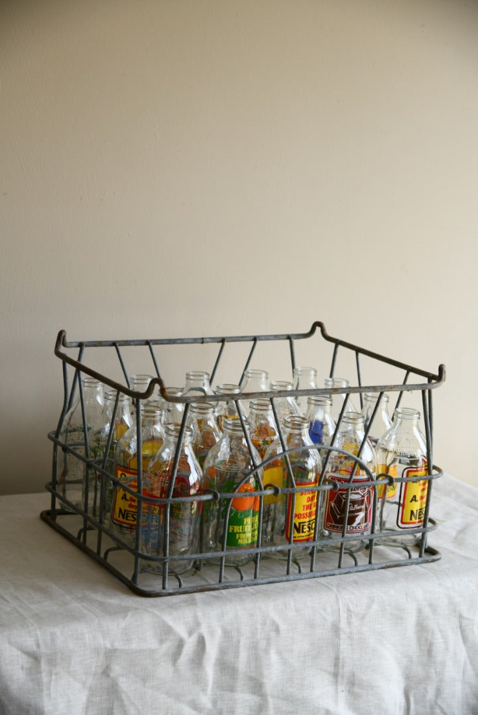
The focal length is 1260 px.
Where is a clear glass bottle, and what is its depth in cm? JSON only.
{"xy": [178, 509], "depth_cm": 149.7}
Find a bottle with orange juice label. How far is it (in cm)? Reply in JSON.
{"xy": [234, 508], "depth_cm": 151.3}
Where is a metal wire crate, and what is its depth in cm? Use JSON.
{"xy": [258, 565], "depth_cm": 153.1}
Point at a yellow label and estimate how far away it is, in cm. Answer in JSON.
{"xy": [413, 498], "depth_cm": 161.9}
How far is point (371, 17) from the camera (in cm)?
211.4
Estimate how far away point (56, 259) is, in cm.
193.1
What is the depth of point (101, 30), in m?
1.90
